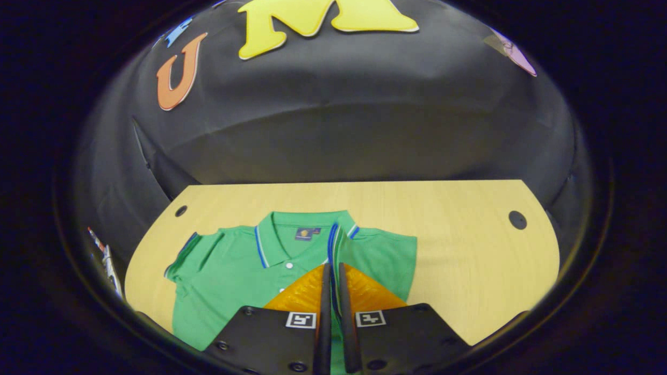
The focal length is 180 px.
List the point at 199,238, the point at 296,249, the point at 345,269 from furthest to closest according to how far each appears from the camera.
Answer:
the point at 199,238 → the point at 296,249 → the point at 345,269

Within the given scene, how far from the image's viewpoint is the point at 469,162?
0.286 meters

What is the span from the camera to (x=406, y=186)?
1.111 ft

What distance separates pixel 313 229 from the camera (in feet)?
0.890

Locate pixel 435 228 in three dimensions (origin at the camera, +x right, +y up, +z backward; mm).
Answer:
(167, -74, -237)

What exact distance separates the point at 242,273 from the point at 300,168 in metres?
0.271

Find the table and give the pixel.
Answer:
(469, 261)

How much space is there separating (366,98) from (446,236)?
0.945 feet

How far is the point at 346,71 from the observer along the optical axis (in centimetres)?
22.2

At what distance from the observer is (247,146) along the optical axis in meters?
0.358

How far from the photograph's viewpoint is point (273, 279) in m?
0.197

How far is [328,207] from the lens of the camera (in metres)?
0.318

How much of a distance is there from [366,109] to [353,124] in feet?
0.135

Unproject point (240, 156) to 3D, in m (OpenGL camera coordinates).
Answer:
(-0.232, 0.090, -0.379)

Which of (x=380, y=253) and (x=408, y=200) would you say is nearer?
(x=380, y=253)

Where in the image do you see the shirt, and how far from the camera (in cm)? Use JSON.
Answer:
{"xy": [230, 272], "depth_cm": 20.2}

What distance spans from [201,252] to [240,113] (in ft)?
1.097

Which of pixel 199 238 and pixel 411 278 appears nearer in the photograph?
pixel 411 278

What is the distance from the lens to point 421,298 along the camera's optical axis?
0.148m
